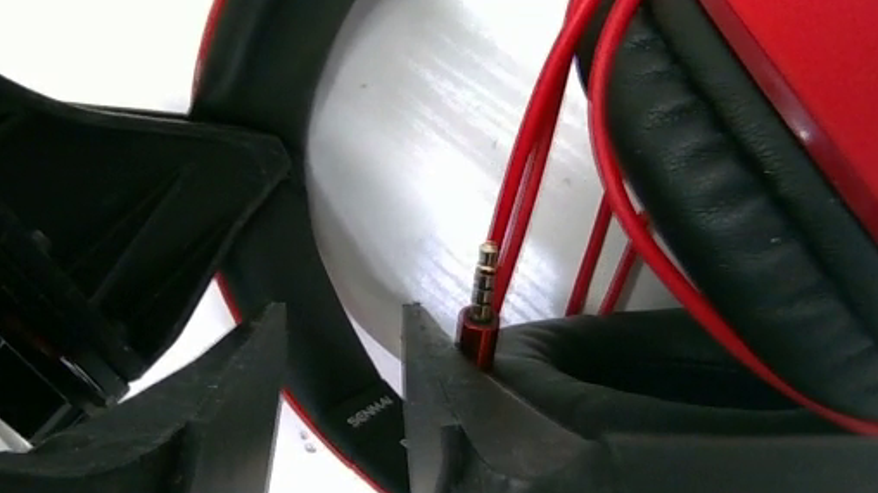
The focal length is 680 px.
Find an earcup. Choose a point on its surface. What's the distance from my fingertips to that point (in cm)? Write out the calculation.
Where the fingertips would meet: pixel (341, 321), depth: about 14.9 cm
Earcup: pixel (754, 222), depth: about 10.4 cm
Ahead = object depth - fingertip depth = 10.4 - 14.9 = -4.5 cm
Right of the fingertips: about 6.5 cm
Down from the fingertips: about -2.1 cm
Distance = sqrt(ahead^2 + right^2 + down^2) = sqrt((-4.5)^2 + 6.5^2 + (-2.1)^2) = 8.2 cm
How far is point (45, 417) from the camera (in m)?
0.128
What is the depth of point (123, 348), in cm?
14.2
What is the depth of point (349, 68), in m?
0.197
